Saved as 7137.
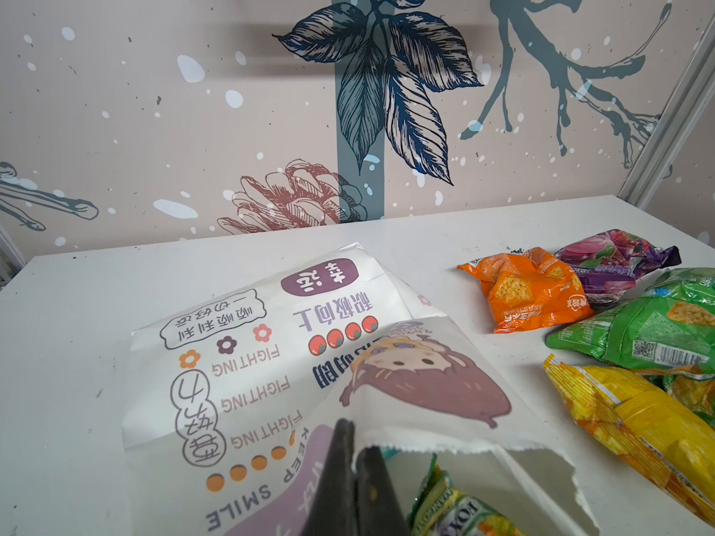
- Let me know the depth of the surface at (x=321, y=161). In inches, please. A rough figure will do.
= 20
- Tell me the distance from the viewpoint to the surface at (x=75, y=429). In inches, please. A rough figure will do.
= 11
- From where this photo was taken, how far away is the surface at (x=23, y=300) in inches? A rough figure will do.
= 16
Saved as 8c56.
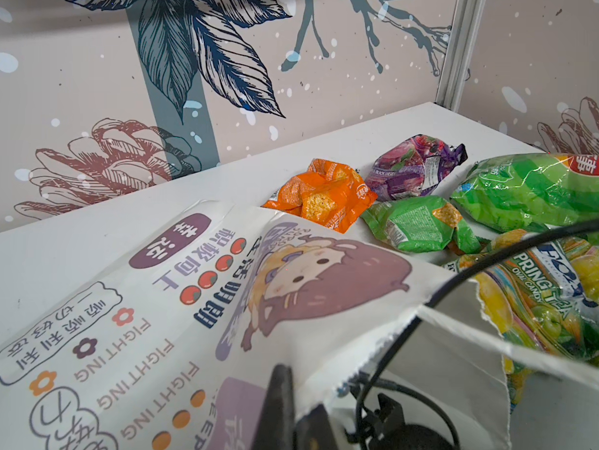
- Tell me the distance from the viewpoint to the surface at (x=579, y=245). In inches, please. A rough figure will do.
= 13
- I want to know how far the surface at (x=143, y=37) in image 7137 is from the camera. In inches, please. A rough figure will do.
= 15
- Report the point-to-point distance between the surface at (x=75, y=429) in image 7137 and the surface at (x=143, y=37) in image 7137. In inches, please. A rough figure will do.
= 17
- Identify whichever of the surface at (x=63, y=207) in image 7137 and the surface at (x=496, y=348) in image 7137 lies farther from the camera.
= surface at (x=63, y=207) in image 7137
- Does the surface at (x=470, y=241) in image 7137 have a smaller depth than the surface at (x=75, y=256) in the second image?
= nope
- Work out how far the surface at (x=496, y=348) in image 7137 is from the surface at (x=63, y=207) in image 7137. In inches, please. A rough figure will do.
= 26
